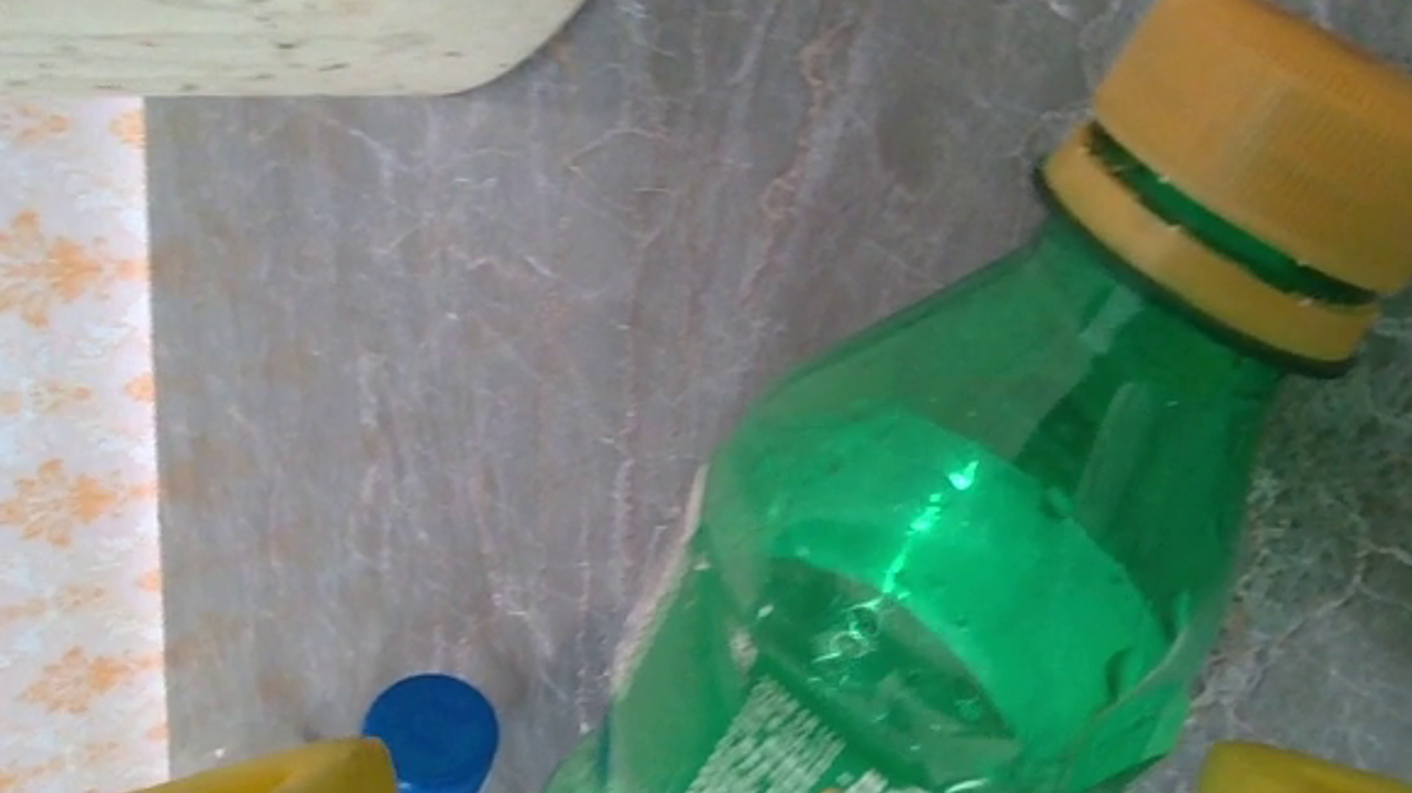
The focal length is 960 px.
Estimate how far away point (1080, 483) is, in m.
0.08
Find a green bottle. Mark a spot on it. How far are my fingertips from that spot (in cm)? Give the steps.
Where the fingertips would meet: at (796, 787), depth ≈ 9.3 cm
Green bottle: at (955, 632), depth ≈ 8.1 cm
Forward = object depth - fingertip depth = 8.1 - 9.3 = -1.2 cm
Right of the fingertips ≈ 1.3 cm
Down from the fingertips ≈ -1.8 cm
Distance = √(forward² + right² + down²) = √((-1.2)² + 1.3² + (-1.8)²) = 2.5 cm
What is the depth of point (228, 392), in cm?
38.0
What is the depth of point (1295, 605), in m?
0.11
